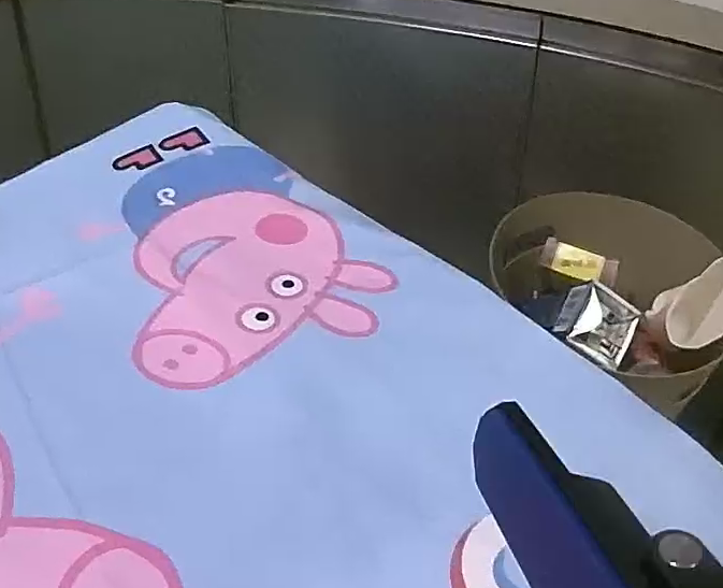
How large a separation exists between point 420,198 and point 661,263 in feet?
1.104

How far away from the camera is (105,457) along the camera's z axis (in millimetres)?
304

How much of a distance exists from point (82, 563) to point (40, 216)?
0.923 ft

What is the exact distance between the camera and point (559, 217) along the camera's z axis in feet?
1.832

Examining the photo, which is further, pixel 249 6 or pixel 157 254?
pixel 249 6

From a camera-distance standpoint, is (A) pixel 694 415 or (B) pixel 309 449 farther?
(A) pixel 694 415

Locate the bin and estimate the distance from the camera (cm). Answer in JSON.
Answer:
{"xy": [524, 225], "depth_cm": 54.2}

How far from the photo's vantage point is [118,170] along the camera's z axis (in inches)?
19.10

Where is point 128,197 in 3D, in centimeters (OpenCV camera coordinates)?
(-17.2, -7.1, 46.3)

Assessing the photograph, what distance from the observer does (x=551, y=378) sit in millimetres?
359

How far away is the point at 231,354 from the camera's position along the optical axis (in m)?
0.362

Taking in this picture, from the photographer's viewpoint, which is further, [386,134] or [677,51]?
[386,134]

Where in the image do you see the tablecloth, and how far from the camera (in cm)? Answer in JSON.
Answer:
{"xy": [299, 450], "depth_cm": 32.1}

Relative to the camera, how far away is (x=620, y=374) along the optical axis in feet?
1.307

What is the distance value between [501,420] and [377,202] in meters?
0.726

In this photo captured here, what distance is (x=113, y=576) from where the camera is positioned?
0.258 m

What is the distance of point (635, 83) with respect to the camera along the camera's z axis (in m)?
0.614

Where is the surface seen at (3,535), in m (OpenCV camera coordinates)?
(-0.160, 0.120, 0.261)

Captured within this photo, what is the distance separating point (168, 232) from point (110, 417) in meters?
0.157
